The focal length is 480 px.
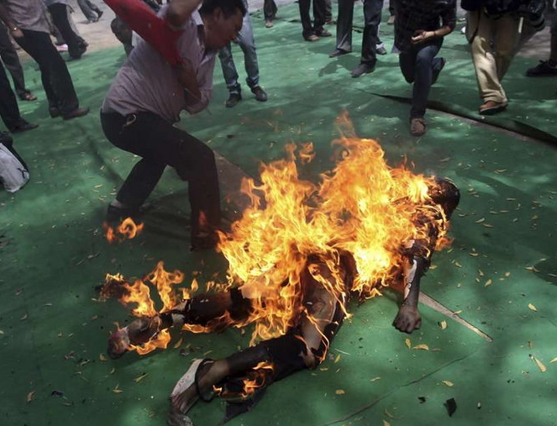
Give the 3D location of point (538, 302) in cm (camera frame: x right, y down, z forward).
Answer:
(173, 59, 331)

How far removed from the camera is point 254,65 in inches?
284

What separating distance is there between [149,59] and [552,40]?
18.6 ft

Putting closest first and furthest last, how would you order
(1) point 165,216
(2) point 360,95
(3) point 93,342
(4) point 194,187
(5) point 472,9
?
1. (3) point 93,342
2. (4) point 194,187
3. (1) point 165,216
4. (5) point 472,9
5. (2) point 360,95

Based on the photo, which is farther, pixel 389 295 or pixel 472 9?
pixel 472 9

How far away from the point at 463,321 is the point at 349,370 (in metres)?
0.86

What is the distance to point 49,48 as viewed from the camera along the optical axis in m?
7.20

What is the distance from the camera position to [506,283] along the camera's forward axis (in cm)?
349

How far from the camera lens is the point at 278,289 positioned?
3.27m

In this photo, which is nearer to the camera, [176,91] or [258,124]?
[176,91]

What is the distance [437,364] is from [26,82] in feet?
34.1

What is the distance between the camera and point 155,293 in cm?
380

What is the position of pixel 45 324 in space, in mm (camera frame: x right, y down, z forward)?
(-1756, 841, 3560)

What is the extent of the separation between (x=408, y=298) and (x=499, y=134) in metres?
3.17

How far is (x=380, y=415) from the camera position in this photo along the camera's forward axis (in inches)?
106

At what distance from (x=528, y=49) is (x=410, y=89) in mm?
2433

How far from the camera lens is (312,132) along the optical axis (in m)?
6.13

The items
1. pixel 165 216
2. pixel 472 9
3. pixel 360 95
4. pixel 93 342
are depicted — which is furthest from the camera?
pixel 360 95

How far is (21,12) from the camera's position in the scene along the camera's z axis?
22.6 feet

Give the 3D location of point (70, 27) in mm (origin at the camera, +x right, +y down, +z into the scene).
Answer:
(-5051, -4519, 11215)

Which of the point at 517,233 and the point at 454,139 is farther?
the point at 454,139

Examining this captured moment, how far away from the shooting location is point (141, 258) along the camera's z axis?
4.20 m

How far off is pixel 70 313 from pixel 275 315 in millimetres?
1610
